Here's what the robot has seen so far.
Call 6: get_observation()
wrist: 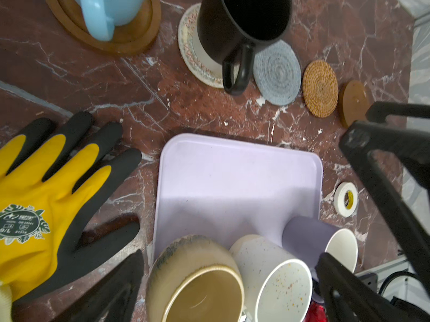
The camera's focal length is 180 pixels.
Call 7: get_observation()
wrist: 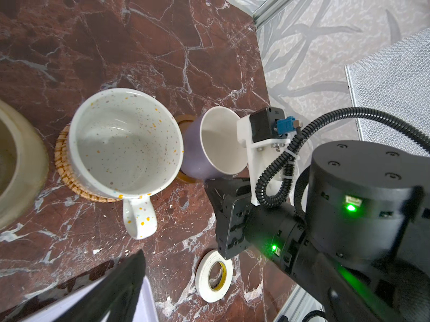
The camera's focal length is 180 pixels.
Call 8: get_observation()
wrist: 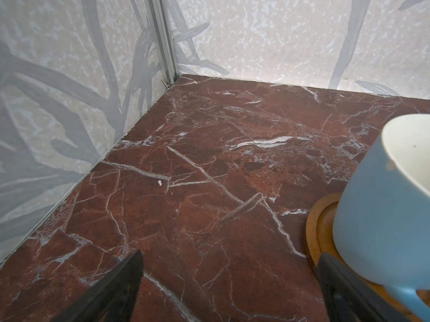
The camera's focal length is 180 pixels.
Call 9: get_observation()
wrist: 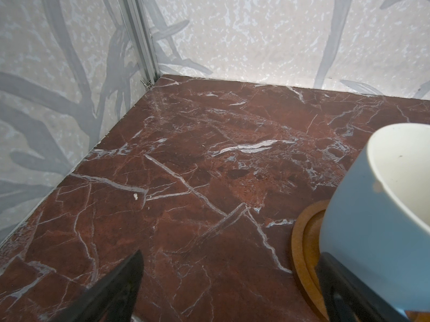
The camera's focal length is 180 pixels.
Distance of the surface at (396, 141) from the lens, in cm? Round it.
11
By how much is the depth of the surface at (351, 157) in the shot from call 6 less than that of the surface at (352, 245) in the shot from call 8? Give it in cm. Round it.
4
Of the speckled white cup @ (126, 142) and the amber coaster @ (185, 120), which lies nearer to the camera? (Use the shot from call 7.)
speckled white cup
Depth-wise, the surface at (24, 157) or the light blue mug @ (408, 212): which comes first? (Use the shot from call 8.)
light blue mug @ (408, 212)
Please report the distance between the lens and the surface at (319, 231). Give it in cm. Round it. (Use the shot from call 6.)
27
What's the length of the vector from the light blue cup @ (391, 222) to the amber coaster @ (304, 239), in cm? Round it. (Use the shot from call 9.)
10
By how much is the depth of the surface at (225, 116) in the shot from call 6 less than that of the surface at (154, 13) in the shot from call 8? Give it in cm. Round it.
10
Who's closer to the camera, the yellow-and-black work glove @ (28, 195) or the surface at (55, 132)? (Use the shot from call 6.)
yellow-and-black work glove @ (28, 195)
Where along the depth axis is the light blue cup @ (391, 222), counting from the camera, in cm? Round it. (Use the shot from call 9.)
7
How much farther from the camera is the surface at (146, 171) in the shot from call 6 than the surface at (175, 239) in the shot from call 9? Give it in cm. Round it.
6
